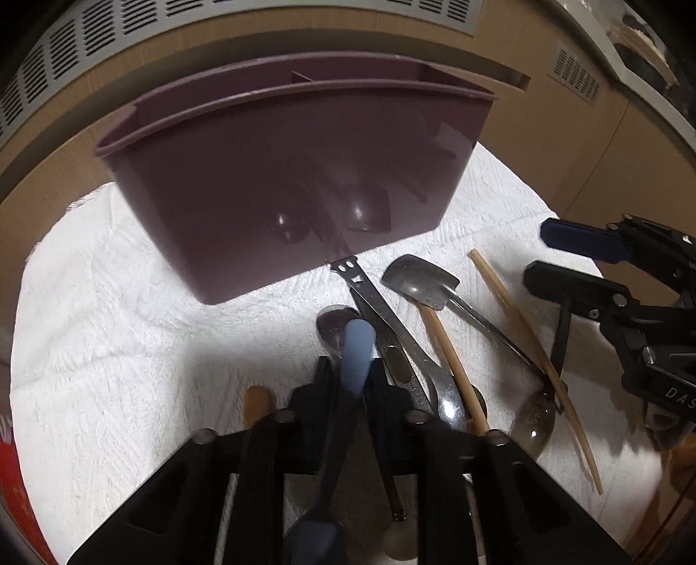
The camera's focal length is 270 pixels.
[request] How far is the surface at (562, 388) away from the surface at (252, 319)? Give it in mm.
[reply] roughly 191mm
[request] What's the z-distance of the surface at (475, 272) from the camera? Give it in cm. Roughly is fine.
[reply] The camera is 17cm from the surface at (475, 272).
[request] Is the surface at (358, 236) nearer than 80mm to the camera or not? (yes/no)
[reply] No
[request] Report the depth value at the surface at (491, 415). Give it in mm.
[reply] The depth is 119mm.
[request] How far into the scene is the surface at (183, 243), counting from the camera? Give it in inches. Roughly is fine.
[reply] About 4in from the camera.
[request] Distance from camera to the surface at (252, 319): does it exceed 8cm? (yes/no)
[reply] Yes
